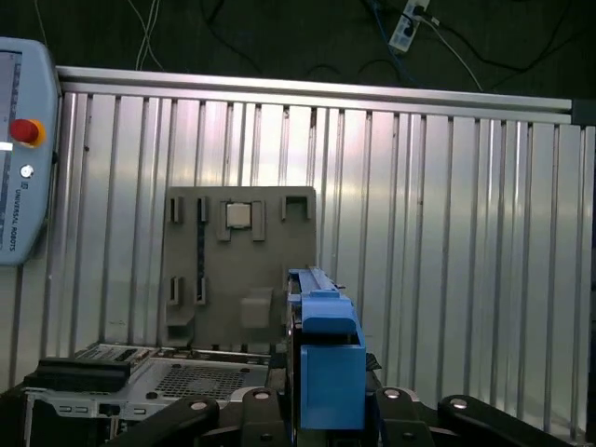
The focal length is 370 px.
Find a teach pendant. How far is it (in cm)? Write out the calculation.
Pixel: (22, 148)
Endpoints: (30, 40), (30, 251)
Apparent span = 251 - 40 = 211 px
Real span ~ 27.8 cm
Distance = focal length * real span / apparent span = 370 * 27.8 / 211 = 48.7 cm
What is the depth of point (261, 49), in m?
1.382
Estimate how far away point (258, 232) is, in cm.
50.7
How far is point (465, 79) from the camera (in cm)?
139.5
